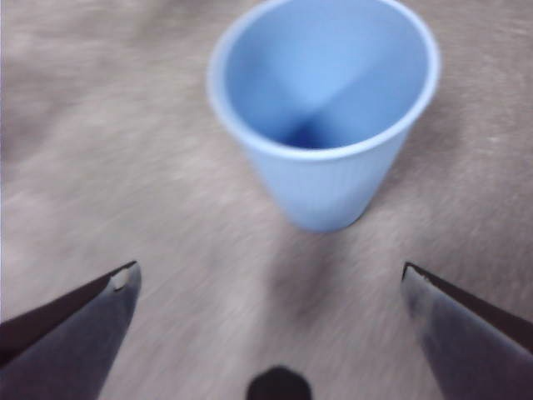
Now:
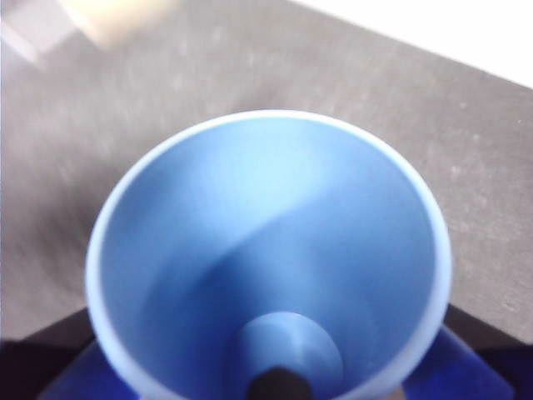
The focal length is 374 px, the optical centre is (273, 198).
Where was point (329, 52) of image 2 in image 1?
out of view
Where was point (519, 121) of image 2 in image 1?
out of view
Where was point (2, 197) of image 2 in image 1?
out of view
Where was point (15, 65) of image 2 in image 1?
out of view
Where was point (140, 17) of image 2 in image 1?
out of view
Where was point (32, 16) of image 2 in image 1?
out of view
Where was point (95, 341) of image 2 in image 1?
on the gripper
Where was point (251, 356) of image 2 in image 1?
out of view
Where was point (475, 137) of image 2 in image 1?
out of view
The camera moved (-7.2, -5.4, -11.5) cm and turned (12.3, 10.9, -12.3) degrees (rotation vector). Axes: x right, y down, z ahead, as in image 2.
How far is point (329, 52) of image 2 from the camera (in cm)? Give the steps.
Same point in image 1: out of view, so can't triangulate
Depth ≈ 61.3 cm
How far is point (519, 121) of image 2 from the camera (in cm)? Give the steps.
Same point in image 1: out of view, so can't triangulate
Depth ≈ 57.2 cm
